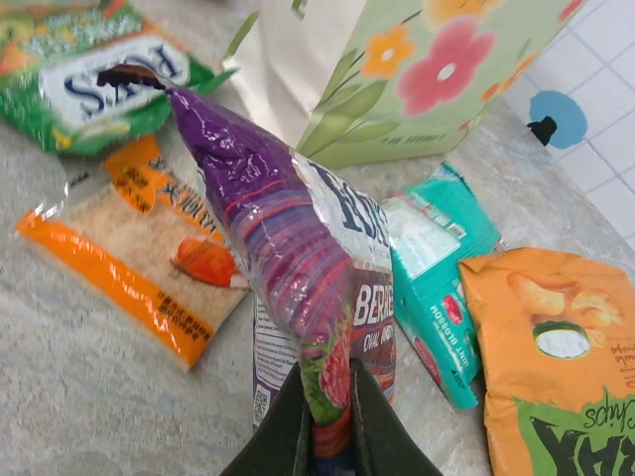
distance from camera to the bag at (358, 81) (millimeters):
215
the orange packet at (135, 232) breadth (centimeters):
6.5
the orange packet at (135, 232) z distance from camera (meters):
0.174
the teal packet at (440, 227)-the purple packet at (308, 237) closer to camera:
purple packet
